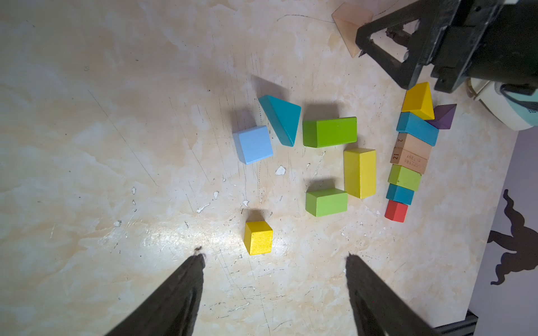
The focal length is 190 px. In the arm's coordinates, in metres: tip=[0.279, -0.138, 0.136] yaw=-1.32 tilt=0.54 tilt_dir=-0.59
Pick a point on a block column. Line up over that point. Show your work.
Block column: at (410, 156)
Going straight down, the gripper lands at: (225, 196)
Error right in the image ≈ 0.297 m
Error up in the image ≈ 0.028 m
Image right, in the arm's axes = (cos(yaw), sin(yaw)) = (cos(-1.32), sin(-1.32)) = (0.248, -0.969)
Image up, in the arm's axes = (-sin(yaw), cos(yaw)) = (0.969, 0.248)
Move = error right × image right + error up × image up = 0.297 × (0.248, -0.969) + 0.028 × (0.969, 0.248) = (0.101, -0.281) m
Goal = tip + move = (0.279, -0.138) + (0.101, -0.281) = (0.380, -0.419) m
Length of the move = √(0.101² + (-0.281)²) = 0.299 m
Lined up before moving (within 0.02 m)? 0.299 ≥ 0.02, so no
